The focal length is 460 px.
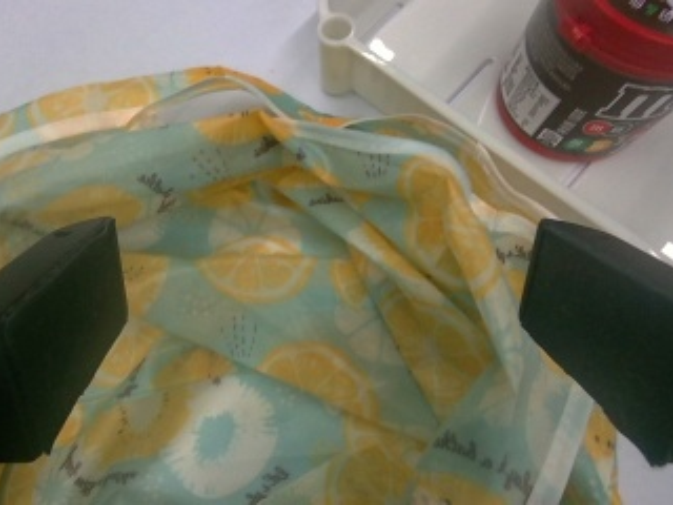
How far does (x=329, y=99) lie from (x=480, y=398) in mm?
155

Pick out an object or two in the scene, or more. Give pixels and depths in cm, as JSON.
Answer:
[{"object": "can", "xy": [606, 95], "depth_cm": 16.7}, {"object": "bag", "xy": [289, 369], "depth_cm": 17.8}]

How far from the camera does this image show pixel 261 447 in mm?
181

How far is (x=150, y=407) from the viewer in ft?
0.545

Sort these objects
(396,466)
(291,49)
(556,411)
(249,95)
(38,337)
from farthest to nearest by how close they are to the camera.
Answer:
(291,49) → (249,95) → (396,466) → (556,411) → (38,337)

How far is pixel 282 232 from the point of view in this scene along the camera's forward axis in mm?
197

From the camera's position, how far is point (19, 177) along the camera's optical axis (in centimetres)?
14.5

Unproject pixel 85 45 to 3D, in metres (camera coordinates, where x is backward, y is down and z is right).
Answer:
(-0.238, -0.114, -0.138)

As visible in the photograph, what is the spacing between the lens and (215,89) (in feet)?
0.635

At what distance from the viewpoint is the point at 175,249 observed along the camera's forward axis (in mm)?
196

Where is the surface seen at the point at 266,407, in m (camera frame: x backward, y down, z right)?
(-0.185, 0.063, -0.029)

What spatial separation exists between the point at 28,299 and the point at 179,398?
0.421 ft

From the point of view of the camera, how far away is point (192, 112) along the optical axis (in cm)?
18.9

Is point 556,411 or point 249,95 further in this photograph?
point 249,95

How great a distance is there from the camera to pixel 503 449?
4.99 inches

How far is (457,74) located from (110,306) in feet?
0.655

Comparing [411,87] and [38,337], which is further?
[411,87]

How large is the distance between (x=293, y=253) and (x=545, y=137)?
0.117 meters
